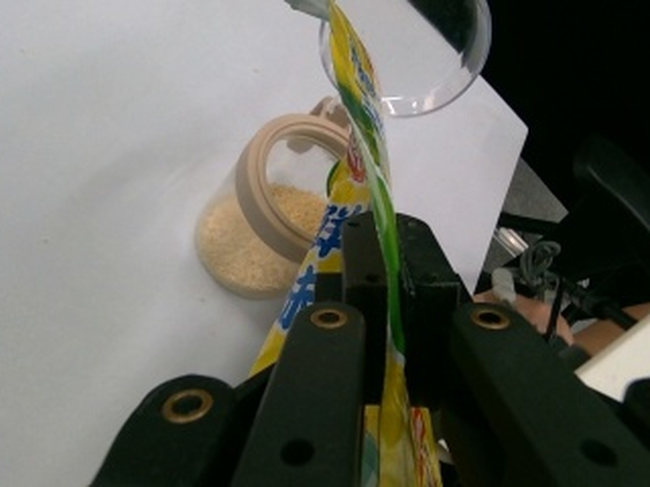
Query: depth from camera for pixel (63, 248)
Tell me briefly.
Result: The z-distance from the camera to pixel (63, 248) is 9.4 in.
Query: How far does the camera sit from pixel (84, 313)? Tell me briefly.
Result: Seen from the camera, pixel (84, 313) lies at a depth of 9.2 in.
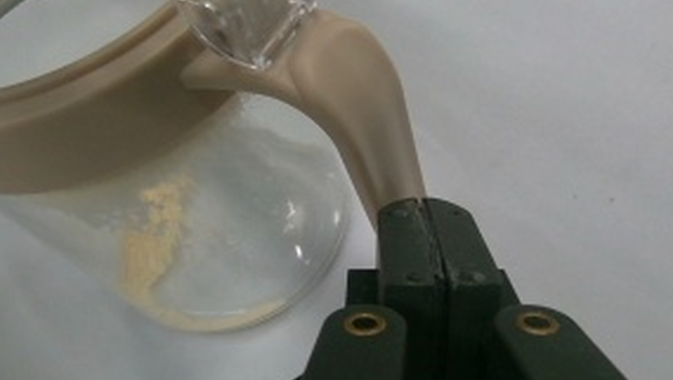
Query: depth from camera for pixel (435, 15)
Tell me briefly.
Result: The z-distance from the camera to pixel (435, 15) is 8.5 in.
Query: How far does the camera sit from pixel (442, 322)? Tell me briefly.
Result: Seen from the camera, pixel (442, 322) lies at a depth of 2.9 in.
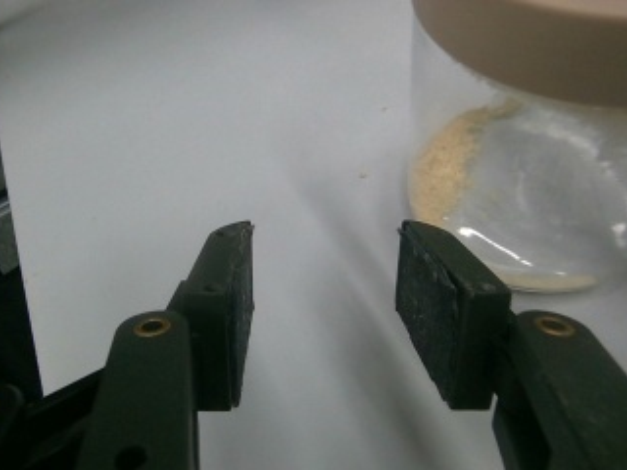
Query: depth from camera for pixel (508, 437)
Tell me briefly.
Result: The z-distance from the camera to pixel (508, 437) is 2.6 in.
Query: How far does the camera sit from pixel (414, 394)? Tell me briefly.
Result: Seen from the camera, pixel (414, 394) lies at a depth of 4.9 in.
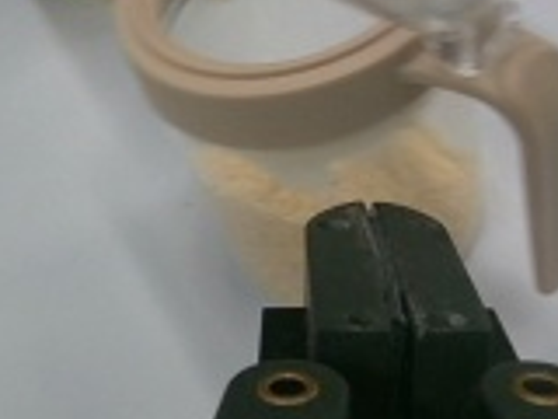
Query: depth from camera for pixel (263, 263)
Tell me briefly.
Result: The z-distance from the camera to pixel (263, 263) is 8.2 in.
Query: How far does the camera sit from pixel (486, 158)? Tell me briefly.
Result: Seen from the camera, pixel (486, 158) lies at a depth of 9.4 in.
